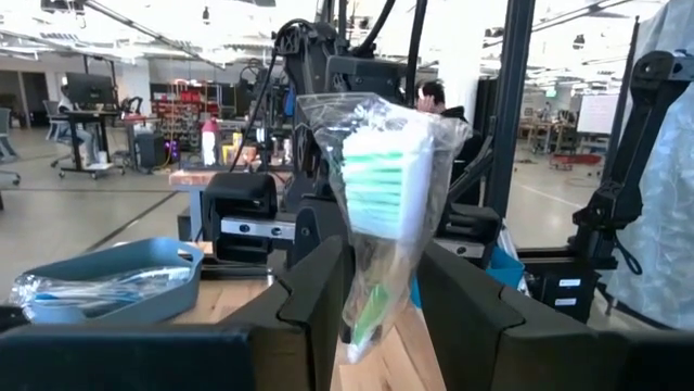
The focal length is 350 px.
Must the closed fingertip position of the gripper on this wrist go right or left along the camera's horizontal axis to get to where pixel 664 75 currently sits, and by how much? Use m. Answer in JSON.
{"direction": "right", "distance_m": 0.402}

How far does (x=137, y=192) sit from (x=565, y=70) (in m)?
6.01

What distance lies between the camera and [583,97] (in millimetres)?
4791

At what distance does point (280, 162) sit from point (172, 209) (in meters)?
2.77

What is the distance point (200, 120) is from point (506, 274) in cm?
546.1

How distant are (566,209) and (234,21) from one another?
478.6 centimetres

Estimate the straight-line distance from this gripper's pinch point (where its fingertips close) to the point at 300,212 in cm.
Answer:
10.3

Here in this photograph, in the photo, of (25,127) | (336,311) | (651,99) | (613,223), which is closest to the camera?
(336,311)

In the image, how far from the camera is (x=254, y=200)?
216mm

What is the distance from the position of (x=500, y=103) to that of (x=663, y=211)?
191.5 centimetres

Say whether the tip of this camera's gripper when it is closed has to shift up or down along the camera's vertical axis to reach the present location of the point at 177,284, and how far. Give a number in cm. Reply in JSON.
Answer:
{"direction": "down", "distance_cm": 10.6}

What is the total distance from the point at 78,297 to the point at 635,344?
53.2 centimetres

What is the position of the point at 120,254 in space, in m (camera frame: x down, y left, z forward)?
(0.089, 0.361, 0.551)

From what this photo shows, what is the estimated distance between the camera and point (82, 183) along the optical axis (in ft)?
16.33

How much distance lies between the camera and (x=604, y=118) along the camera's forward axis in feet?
15.79

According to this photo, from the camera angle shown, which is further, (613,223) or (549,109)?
(549,109)

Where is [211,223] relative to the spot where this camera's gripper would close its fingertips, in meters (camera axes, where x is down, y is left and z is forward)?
(-0.003, 0.096, 0.110)

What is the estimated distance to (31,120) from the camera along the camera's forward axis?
15.908ft

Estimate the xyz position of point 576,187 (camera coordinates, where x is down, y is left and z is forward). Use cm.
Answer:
(-15.0, -316.4, 484.9)

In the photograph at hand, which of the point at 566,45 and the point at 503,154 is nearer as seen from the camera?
the point at 503,154

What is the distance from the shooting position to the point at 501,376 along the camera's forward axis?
0.06 meters

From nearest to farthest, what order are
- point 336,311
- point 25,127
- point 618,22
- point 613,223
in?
point 336,311 → point 613,223 → point 618,22 → point 25,127

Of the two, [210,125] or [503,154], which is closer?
[503,154]

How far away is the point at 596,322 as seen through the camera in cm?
210.1

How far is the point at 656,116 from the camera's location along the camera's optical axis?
1.675ft

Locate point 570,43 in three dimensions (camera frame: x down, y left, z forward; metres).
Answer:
(-2.043, -2.942, 4.606)

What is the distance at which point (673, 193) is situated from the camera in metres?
1.82
